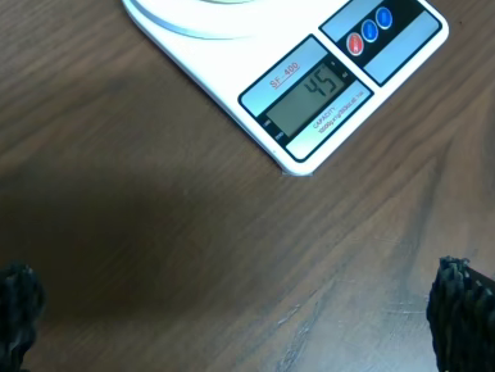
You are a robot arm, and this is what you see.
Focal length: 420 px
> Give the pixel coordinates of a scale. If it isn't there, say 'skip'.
(209, 32)
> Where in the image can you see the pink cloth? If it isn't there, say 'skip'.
skip
